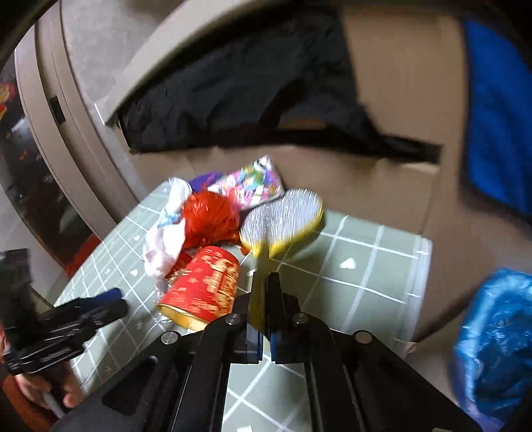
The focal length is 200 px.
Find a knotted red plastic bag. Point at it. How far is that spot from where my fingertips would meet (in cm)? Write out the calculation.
Where the fingertips would meet: pixel (266, 281), depth ≈ 12.9 cm
Knotted red plastic bag: pixel (211, 216), depth ≈ 23.0 cm
Forward = object depth - fingertip depth = 23.0 - 12.9 = 10.1 cm
Right of the fingertips ≈ -6.2 cm
Down from the fingertips ≈ -4.6 cm
Distance = √(forward² + right² + down²) = √(10.1² + (-6.2)² + (-4.6)²) = 12.7 cm
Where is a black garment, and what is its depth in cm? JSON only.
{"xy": [281, 65], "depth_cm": 15.8}
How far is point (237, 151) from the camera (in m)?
0.30
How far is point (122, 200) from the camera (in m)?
0.71
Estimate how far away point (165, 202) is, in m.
0.44
